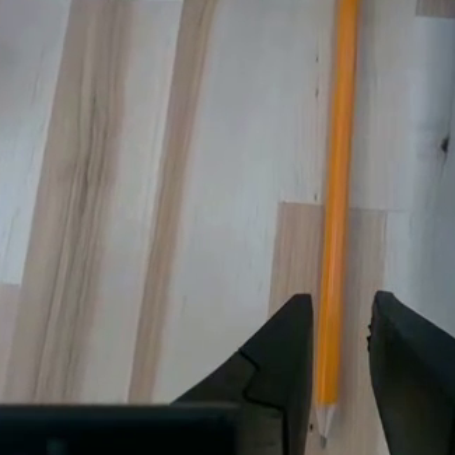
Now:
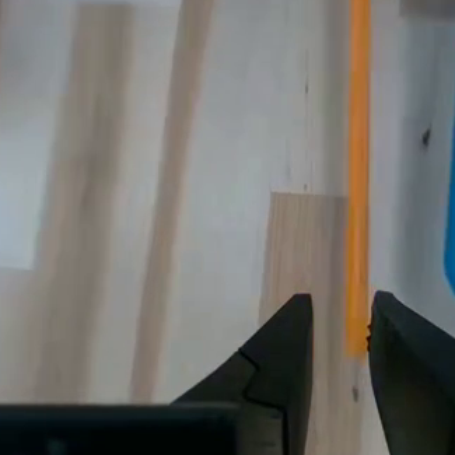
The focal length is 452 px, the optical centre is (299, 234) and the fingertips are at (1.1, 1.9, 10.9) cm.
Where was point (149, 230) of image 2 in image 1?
[147, 240]
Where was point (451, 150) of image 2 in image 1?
out of view
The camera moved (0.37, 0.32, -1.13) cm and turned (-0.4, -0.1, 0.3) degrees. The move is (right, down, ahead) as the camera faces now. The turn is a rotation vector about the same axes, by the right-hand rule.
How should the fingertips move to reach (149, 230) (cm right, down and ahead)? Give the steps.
In image 1: (147, 240)
Lens distortion: small
Corrected for the turn = (147, 240) rotated by (0.4, 0.1, -0.3) degrees = (148, 238)
Parallax in y = 238 - 230 = 8 px, too small to triangulate
Depth by eye ~ 16.9 cm
Right of the camera = (x - centre x) * depth / focal length = (149 - 299) * 16.9 / 452 = -5.6 cm
Down from the camera = (y - centre y) * depth / focal length = (230 - 234) * 16.9 / 452 = -0.1 cm
From the fingertips = (right, down, depth) - fingertips = (-5.6, -0.1, 16.9) - (1.1, 1.9, 10.9) = (-6.7, -2.0, 6.0) cm
Between the fingers? no
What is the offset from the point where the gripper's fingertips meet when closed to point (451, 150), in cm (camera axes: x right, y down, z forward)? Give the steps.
In image 1: out of view, so can't triangulate
Depth by eye ~ 15.4 cm
Right of the camera = (x - centre x) * depth / focal length = (451 - 299) * 15.4 / 452 = 5.2 cm
Down from the camera = (y - centre y) * depth / focal length = (150 - 234) * 15.4 / 452 = -2.9 cm
From the fingertips = (right, down, depth) - fingertips = (5.2, -2.9, 15.4) - (1.1, 1.9, 10.9) = (4.1, -4.8, 4.5) cm
Between the fingers? no
